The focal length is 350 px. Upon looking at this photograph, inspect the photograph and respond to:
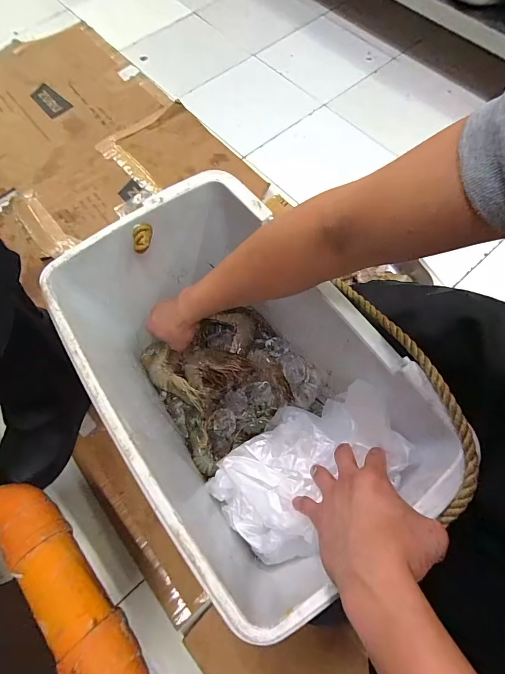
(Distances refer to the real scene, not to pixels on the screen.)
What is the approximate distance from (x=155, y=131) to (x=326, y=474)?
3.138ft

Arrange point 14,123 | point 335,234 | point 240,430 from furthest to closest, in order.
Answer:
1. point 14,123
2. point 240,430
3. point 335,234

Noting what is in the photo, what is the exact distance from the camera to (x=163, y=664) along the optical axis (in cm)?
53.8

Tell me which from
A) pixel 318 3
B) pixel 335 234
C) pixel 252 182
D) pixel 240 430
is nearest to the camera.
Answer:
pixel 335 234

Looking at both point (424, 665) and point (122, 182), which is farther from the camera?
point (122, 182)

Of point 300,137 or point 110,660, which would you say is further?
point 300,137

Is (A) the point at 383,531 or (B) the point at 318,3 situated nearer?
(A) the point at 383,531

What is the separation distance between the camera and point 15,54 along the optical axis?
1049 millimetres

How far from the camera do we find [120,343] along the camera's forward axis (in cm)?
54.7

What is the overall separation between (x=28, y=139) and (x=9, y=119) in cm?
10.6

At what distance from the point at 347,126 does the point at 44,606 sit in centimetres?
111.4

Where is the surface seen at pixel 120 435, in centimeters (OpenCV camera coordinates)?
(-12.4, 9.2, 32.7)

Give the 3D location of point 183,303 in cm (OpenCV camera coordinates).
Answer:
(-8.7, -4.2, 43.8)

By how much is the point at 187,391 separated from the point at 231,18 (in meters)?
1.232

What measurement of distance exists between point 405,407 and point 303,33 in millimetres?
1243

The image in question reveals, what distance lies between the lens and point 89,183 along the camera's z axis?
34.47 inches

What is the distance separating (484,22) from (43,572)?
4.357ft

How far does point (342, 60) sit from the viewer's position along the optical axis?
3.369 ft

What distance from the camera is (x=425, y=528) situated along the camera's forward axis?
0.272 m

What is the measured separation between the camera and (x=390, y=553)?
246 mm

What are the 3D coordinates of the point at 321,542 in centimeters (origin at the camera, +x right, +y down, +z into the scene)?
(5.9, 17.5, 29.6)

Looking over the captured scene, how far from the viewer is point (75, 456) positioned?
64.6 cm

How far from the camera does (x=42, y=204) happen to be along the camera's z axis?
848mm
